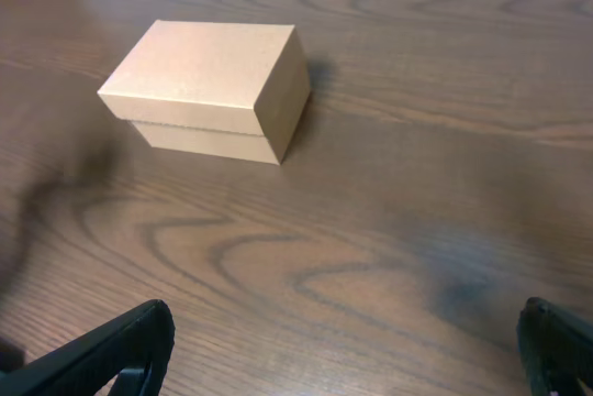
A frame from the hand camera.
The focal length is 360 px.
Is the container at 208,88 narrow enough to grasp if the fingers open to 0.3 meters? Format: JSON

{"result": true}

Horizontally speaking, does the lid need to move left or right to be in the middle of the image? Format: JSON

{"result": "right"}

